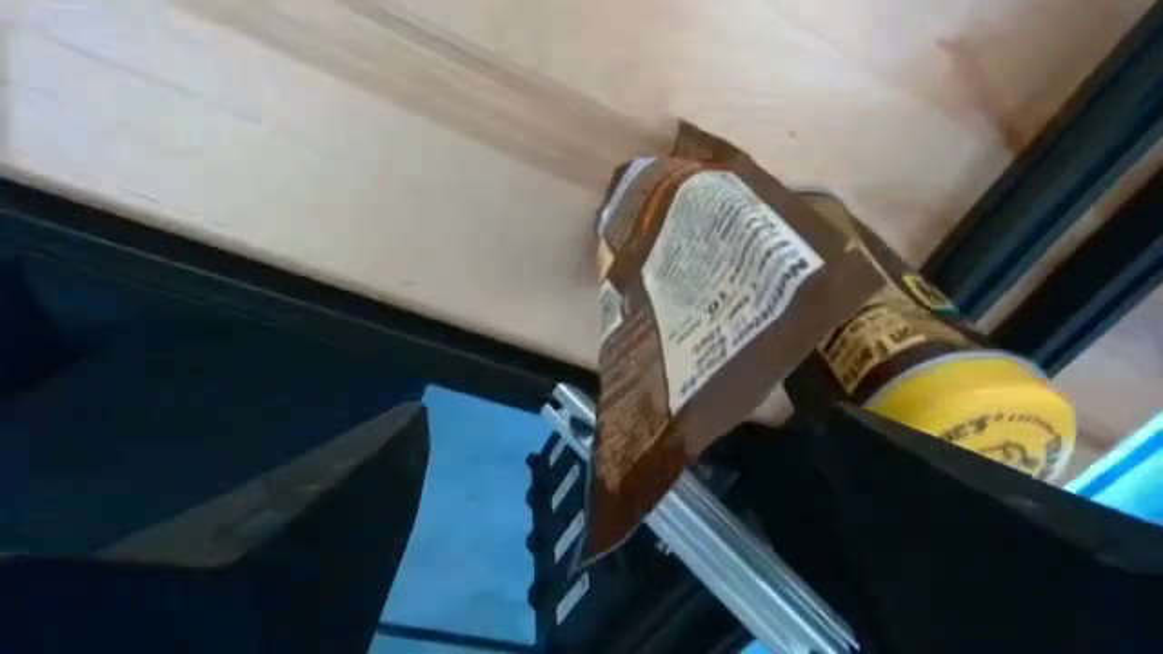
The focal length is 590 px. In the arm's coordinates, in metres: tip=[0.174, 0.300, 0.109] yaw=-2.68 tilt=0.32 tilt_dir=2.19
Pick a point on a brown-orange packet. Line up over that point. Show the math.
Brown-orange packet: at (700, 309)
Where the gripper would land: (632, 428)
Error right in the picture ≈ 0.013 m
Error up in the picture ≈ 0.016 m
Picture right, in the arm's axes = (cos(yaw), sin(yaw)) = (cos(-2.68), sin(-2.68)) = (-0.895, -0.445)
Picture up, in the arm's axes = (-sin(yaw), cos(yaw)) = (0.445, -0.895)
Move = error right · picture right + error up · picture up = 0.013 · (-0.895, -0.445) + 0.016 · (0.445, -0.895) = (-0.005, -0.020) m
New position = tip + move = (0.174, 0.300) + (-0.005, -0.020) = (0.169, 0.280) m
Length of the move = √((-0.005)² + (-0.020)²) = 0.021 m
Lined up already (within 0.02 m)? 0.021 ≥ 0.02, so no
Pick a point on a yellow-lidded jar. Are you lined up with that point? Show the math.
Yellow-lidded jar: at (954, 389)
Where the gripper would land: (632, 428)
Error right in the picture ≈ 0.067 m
Error up in the picture ≈ -0.002 m
Picture right, in the arm's axes = (cos(yaw), sin(yaw)) = (cos(-2.68), sin(-2.68)) = (-0.895, -0.445)
Picture up, in the arm's axes = (-sin(yaw), cos(yaw)) = (0.445, -0.895)
Move = error right · picture right + error up · picture up = 0.067 · (-0.895, -0.445) + (-0.002) · (0.445, -0.895) = (-0.061, -0.028) m
New position = tip + move = (0.174, 0.300) + (-0.061, -0.028) = (0.113, 0.272) m
Length of the move = √((-0.061)² + (-0.028)²) = 0.067 m
Lined up (within 0.02 m)? 0.067 ≥ 0.02, so no
